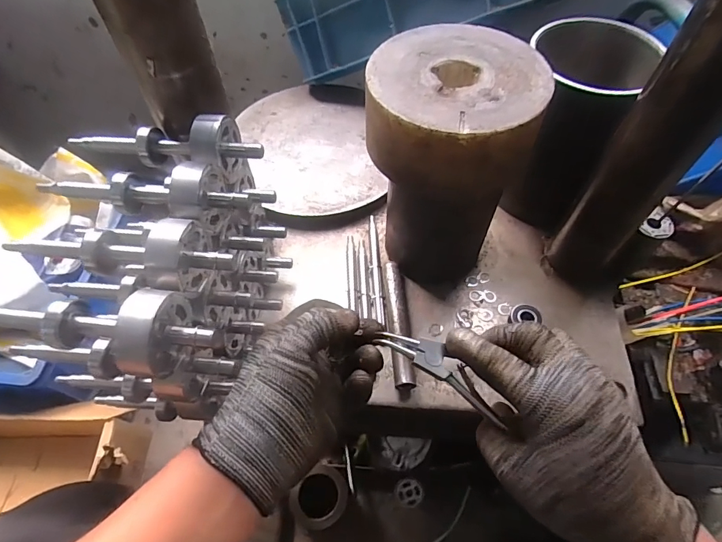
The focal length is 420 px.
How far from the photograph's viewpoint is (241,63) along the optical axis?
935 millimetres

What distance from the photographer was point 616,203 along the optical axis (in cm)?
39.9

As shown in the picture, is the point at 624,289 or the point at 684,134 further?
the point at 624,289

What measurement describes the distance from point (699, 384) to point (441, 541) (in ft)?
1.520

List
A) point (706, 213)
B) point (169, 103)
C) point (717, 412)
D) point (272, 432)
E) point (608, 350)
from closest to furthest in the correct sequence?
1. point (272, 432)
2. point (169, 103)
3. point (608, 350)
4. point (717, 412)
5. point (706, 213)

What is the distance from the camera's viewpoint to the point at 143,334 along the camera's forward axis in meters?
0.232

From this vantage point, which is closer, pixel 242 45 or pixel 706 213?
pixel 706 213

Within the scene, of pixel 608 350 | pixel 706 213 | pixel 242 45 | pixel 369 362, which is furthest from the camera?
pixel 242 45

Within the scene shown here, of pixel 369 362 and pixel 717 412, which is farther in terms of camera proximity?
pixel 717 412

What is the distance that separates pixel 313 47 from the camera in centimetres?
59.6

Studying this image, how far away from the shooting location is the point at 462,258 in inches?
18.30

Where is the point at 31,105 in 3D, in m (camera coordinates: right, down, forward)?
(-0.808, -0.405, 1.029)

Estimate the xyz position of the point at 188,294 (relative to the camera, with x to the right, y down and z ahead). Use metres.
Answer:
(-0.115, 0.015, 0.280)

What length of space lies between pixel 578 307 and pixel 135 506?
1.467 ft

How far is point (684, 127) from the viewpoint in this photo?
0.321 metres

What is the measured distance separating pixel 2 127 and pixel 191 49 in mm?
1041

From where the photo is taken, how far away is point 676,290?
581 millimetres

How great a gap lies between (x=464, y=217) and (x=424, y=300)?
11.0 cm

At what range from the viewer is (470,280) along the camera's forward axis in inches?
19.21

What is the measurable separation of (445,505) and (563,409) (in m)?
0.584

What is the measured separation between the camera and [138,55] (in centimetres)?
29.3

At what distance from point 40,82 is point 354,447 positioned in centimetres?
111.1

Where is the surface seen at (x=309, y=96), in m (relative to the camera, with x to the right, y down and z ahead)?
(-0.079, -0.265, 0.637)
